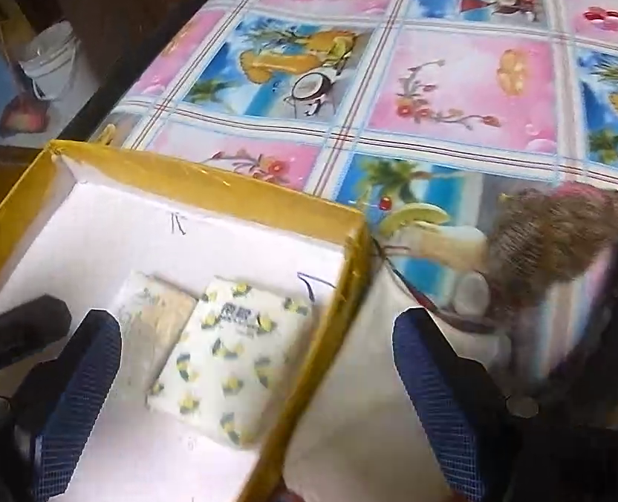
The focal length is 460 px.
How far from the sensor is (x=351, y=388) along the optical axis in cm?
18.2

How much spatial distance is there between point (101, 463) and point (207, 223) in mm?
152

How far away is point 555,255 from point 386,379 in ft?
0.292

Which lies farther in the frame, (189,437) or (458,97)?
(458,97)

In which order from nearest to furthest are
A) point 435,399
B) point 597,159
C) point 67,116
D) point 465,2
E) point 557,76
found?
point 435,399 < point 597,159 < point 557,76 < point 465,2 < point 67,116

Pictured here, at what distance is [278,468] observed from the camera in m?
0.167

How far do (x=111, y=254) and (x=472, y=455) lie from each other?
0.251 m

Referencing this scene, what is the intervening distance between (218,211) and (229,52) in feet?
0.590

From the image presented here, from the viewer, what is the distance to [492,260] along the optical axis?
197mm

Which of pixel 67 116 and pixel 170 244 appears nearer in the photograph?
pixel 170 244

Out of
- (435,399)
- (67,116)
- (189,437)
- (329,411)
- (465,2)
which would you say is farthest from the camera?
(67,116)

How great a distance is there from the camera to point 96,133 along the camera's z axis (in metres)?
0.350

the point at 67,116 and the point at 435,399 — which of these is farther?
the point at 67,116

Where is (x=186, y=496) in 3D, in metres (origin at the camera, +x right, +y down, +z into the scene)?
(-0.054, 0.118, 0.190)

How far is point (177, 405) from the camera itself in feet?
0.622

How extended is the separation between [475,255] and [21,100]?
2.342 m

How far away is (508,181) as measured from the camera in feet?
0.817

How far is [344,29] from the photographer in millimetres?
364

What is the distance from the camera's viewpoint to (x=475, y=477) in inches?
2.94

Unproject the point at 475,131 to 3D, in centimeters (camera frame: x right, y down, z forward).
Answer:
(10.8, -7.3, 27.4)

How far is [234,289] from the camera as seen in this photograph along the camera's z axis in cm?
22.4

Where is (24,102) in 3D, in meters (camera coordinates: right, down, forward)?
(-1.389, -0.703, 1.851)

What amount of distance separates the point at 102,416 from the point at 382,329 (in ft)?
0.494
